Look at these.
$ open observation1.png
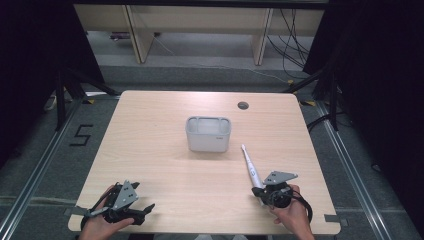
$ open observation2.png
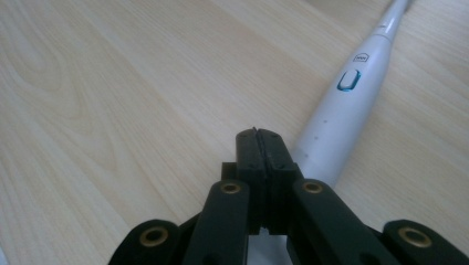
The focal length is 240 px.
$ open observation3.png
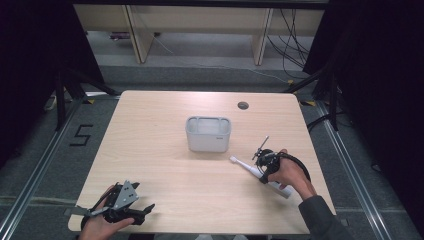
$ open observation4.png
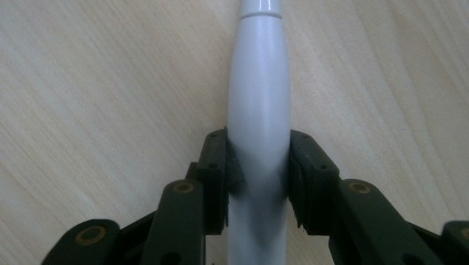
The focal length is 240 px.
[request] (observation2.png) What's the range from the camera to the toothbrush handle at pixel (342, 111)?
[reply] Somewhere near 13 cm.
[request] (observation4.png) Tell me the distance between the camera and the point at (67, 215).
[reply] About 12 cm from the camera.
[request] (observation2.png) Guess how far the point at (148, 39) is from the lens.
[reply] The depth is 18 cm.
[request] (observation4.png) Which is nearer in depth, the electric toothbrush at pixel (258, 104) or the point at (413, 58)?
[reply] I'd say the electric toothbrush at pixel (258, 104).
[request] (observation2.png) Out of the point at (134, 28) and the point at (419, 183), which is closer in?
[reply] The point at (419, 183) is closest.
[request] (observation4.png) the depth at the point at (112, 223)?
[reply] Looks like 6 cm.
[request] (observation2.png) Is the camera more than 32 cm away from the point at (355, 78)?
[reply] no
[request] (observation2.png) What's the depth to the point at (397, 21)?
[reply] The point at (397, 21) sits about 17 cm away.
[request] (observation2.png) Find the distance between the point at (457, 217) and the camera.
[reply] Roughly 12 cm.
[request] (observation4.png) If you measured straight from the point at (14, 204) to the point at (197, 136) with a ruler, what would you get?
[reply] ~10 cm
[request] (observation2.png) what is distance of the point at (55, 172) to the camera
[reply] Roughly 14 cm from the viewpoint.
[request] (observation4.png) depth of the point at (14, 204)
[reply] The depth is 12 cm.
